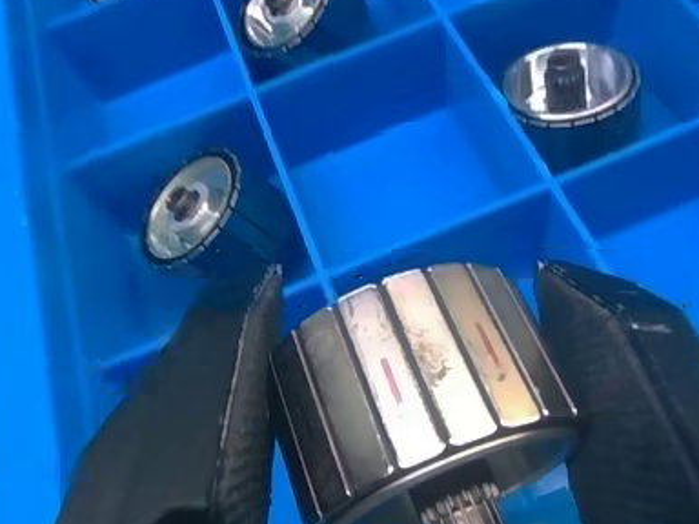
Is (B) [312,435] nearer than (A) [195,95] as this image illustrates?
Yes

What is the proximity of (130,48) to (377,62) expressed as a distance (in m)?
0.081

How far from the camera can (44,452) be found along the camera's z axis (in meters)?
0.111

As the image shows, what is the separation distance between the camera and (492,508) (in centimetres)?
8.4

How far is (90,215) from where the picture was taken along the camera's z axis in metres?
0.168

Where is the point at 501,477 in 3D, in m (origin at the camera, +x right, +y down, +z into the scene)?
(0.019, 0.028, 0.094)

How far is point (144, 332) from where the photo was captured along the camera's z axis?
0.170m

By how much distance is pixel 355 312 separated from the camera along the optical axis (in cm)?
9.0

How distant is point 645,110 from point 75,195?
0.464 ft

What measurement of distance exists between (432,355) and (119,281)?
0.105 metres

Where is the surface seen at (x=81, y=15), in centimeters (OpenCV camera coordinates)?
(-7.7, -7.0, 19.8)

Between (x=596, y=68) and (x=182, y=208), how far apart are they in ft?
0.332

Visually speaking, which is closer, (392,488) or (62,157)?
(392,488)

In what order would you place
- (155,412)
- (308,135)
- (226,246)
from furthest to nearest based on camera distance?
(308,135)
(226,246)
(155,412)

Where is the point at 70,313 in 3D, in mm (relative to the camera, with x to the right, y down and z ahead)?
(-54, 10, 136)

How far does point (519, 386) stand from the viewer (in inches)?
3.30

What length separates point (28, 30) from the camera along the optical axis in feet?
0.601

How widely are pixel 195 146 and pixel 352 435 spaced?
0.110 metres

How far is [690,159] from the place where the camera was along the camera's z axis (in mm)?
154

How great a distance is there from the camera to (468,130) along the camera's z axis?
0.182 m

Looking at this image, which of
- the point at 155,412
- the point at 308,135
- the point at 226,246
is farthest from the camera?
the point at 308,135

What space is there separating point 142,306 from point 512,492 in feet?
0.357

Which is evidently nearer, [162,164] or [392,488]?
[392,488]
